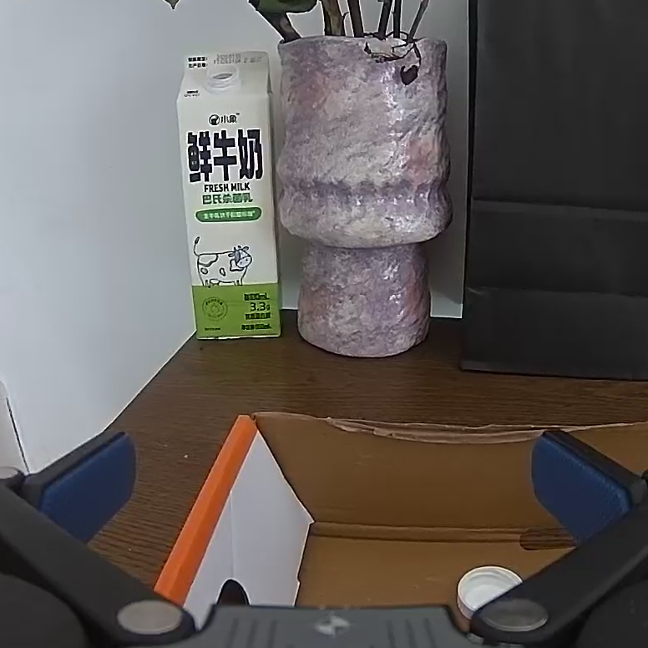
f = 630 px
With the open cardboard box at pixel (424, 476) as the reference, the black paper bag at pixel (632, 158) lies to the right in the picture.
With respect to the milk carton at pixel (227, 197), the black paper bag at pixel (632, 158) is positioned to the right in the frame.
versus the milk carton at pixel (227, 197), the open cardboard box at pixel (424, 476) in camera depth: closer
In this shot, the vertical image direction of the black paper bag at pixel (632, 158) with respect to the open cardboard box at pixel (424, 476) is up.
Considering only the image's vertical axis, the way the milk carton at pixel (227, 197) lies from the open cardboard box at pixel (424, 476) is up.
